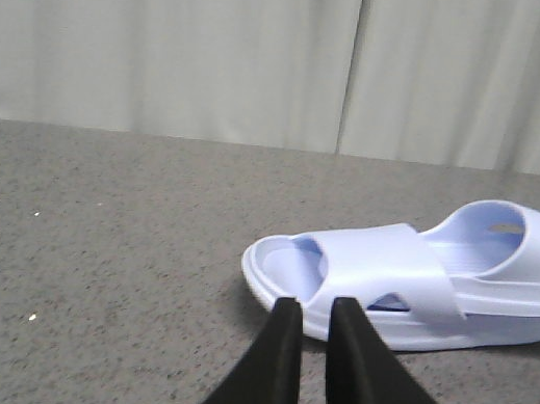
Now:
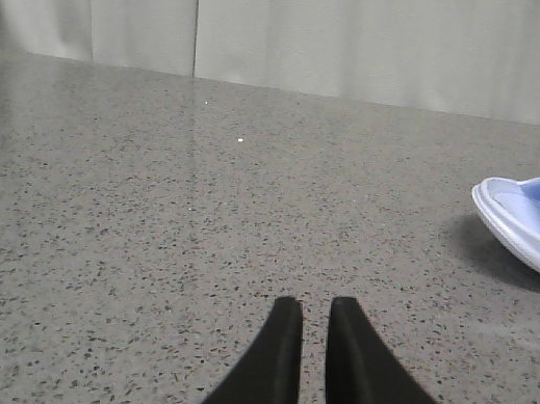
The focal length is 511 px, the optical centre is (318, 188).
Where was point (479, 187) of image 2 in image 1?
[248, 252]
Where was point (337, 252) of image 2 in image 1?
[101, 342]
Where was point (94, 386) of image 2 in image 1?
out of view
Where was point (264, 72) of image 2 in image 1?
[35, 106]
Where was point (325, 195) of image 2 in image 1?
[95, 267]
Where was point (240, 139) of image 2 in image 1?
out of view
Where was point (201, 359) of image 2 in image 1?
out of view
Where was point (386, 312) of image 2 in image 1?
out of view
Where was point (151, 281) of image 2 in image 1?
out of view
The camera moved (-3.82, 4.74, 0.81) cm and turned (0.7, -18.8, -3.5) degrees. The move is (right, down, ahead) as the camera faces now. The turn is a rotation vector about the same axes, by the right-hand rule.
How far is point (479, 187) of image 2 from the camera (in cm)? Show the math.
Match in image 1: (248, 252)
Lens distortion: small
With the camera's turn undone = (248, 252) rotated by (-0.7, 18.8, 3.5) degrees = (413, 260)
Disparity in y = 260 - 187 = 73 px
Pixels from centre = 260 - 188 = 72 px
Depth = (focal length · move down - pixels from centre · move ahead) / disparity = (511 · 4.74 - 72 · 0.81) / 73 = (2422.14 - 58.32) / 73 = 2363.82 / 73 = 32.4 cm
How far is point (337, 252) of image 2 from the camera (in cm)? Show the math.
Match in image 1: (101, 342)
Lens distortion: small
With the camera's turn undone = (101, 342) rotated by (-0.7, 18.8, 3.5) degrees = (272, 329)
Disparity in y = 329 - 252 = 77 px
Pixels from centre = 329 - 188 = 141 px
Depth = (focal length · move down - pixels from centre · move ahead) / disparity = (511 · 4.74 - 141 · 0.81) / 77 = (2422.14 - 114.21) / 77 = 2307.93 / 77 = 30.0 cm
